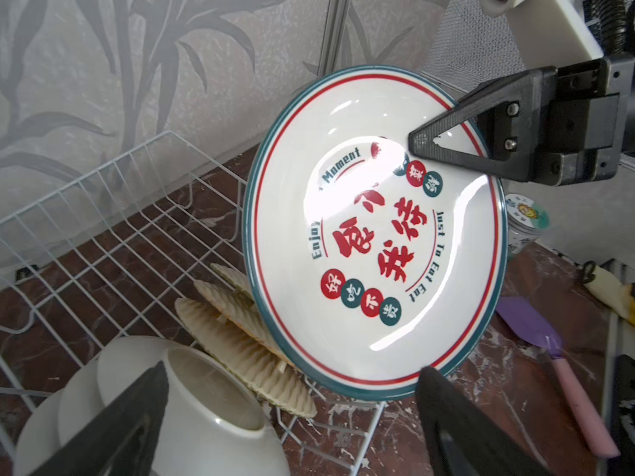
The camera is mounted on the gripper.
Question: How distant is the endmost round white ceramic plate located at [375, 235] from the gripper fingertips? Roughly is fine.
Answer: 13 cm

